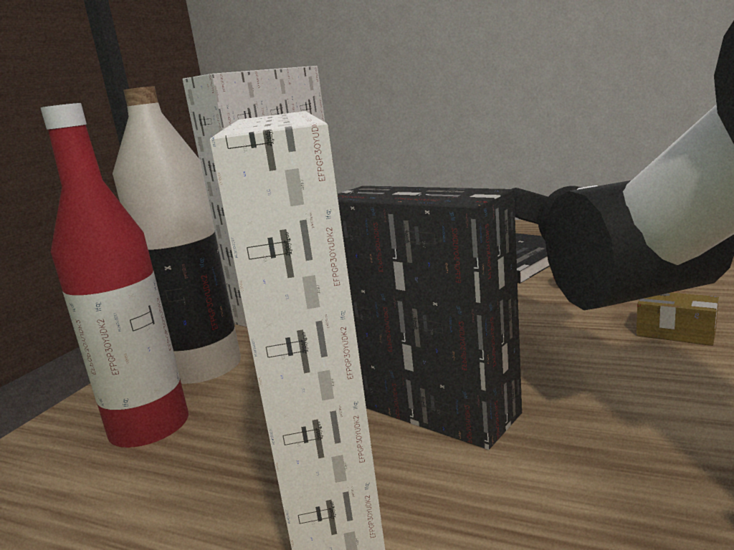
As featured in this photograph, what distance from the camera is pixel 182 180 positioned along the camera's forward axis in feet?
1.884

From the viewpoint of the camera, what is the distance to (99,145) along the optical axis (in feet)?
9.890

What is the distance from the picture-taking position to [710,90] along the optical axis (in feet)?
8.305

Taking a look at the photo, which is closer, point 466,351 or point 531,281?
point 466,351

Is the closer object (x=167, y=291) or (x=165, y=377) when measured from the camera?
(x=165, y=377)

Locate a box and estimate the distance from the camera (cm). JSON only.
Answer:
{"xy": [436, 306], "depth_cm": 44.5}

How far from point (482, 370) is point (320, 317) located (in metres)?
0.190

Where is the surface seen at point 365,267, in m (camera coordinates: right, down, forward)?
(-0.001, -0.006, 0.480)

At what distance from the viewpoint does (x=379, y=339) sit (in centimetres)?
49.7

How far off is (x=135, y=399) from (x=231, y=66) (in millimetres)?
3405

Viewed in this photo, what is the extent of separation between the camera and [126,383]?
50.4 cm

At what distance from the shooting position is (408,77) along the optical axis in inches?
121.73

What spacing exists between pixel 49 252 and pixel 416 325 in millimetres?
2816

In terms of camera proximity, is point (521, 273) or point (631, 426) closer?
point (631, 426)

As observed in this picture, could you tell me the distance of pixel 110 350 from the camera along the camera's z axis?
49.3 centimetres

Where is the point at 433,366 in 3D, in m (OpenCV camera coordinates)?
(0.054, 0.075, 0.468)

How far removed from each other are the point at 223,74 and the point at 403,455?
18.45 inches

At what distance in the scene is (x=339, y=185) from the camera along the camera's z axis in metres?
3.501
